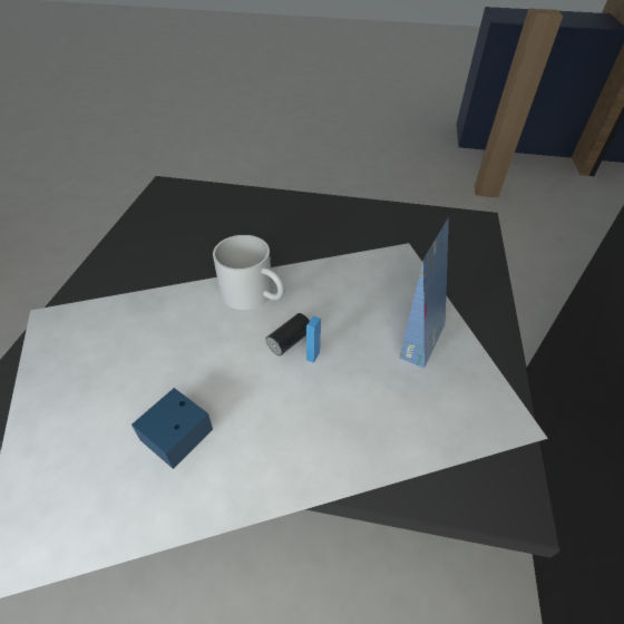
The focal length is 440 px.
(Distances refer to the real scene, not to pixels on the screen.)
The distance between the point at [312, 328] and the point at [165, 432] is 8.3 inches.
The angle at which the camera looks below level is 46 degrees.
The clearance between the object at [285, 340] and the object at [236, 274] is 1.4 inches.
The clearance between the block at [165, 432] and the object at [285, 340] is 5.2 inches.
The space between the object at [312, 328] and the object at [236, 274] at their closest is 3.4 inches.
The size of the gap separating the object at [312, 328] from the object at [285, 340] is 0.7 inches.
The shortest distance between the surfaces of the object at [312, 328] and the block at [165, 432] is 6.1 inches.
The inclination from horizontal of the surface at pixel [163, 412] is 0 degrees.
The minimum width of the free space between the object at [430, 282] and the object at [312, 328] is 4.4 inches.
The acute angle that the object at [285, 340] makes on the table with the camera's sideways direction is 47 degrees.
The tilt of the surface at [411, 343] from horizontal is 90 degrees.
